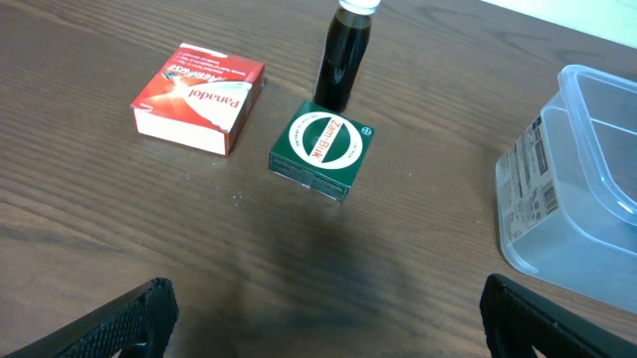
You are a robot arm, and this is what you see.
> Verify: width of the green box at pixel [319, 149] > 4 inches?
no
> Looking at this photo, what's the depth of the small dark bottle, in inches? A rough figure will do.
approximately 9 inches
